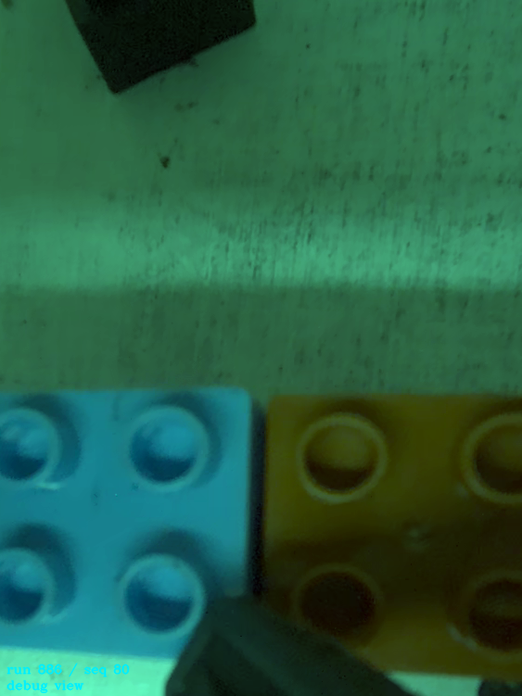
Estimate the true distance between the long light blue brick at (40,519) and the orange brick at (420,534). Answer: Around 0.045 m, point to point.
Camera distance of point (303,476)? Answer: Roughly 0.073 m.
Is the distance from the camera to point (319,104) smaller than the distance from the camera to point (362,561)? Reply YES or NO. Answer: NO
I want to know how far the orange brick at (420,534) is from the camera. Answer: Somewhere near 0.072 m.
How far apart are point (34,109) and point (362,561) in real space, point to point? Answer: approx 0.124 m
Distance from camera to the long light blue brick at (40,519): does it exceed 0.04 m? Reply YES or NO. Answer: YES
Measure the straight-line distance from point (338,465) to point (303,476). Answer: 0.005 m
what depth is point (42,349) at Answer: 0.138 m, roughly.
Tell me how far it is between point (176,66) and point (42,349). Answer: approx 0.065 m
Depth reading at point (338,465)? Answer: It's roughly 0.076 m from the lens.
